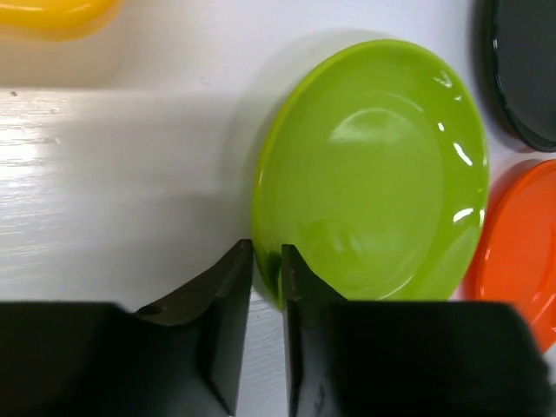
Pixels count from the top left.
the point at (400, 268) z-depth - 7.4in
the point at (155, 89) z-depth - 5.0in
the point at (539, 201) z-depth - 10.0in
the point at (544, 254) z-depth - 10.6in
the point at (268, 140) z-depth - 5.7in
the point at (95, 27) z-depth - 4.5in
